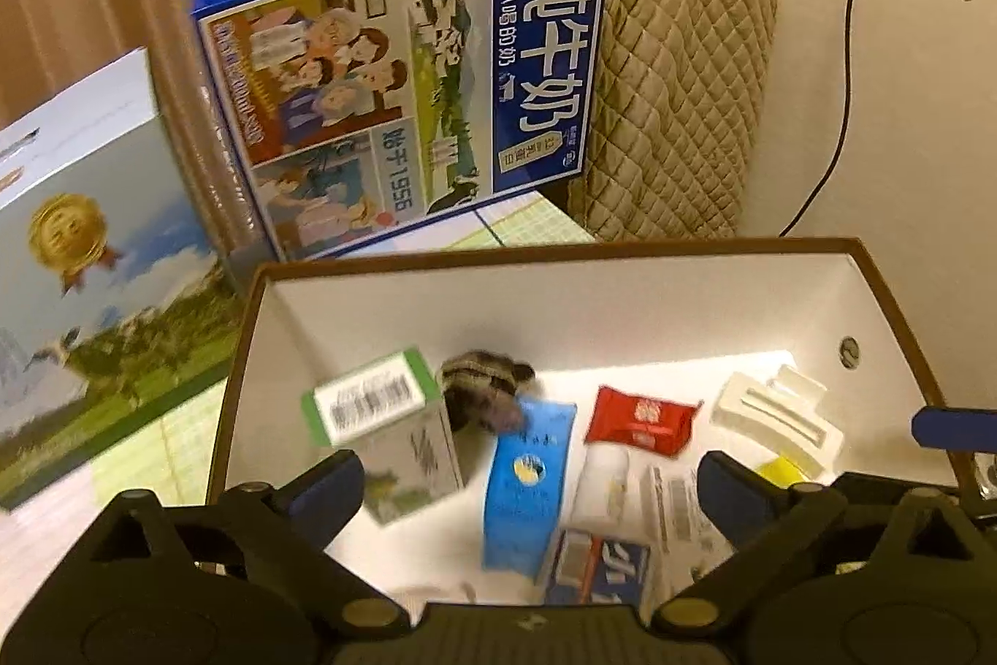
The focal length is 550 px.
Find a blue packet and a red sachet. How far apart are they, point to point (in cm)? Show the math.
Blue packet: at (528, 483), depth ≈ 30.2 cm
Red sachet: at (645, 413), depth ≈ 31.5 cm
Difference in the image plane ≈ 7.9 cm
Depth difference = 31.5 - 30.2 = 1.3 cm
Total distance = √(difference in the image plane² + depth difference²) = √(7.9² + 1.3²) = 8.0 cm
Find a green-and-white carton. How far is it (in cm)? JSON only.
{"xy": [386, 432], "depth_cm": 21.1}
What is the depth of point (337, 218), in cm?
38.7
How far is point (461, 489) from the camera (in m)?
0.305
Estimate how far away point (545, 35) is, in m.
0.353
